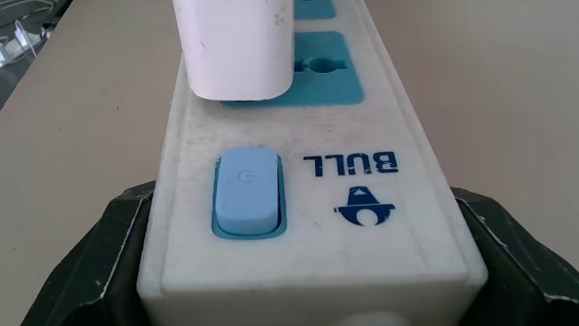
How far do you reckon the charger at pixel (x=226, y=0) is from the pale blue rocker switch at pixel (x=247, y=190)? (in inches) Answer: ~1.3 inches
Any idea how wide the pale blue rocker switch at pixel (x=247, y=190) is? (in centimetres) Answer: ~1.1 centimetres
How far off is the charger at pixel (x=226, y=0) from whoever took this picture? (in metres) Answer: ~0.069 metres
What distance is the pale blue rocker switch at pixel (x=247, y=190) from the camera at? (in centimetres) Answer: ~6.9 centimetres
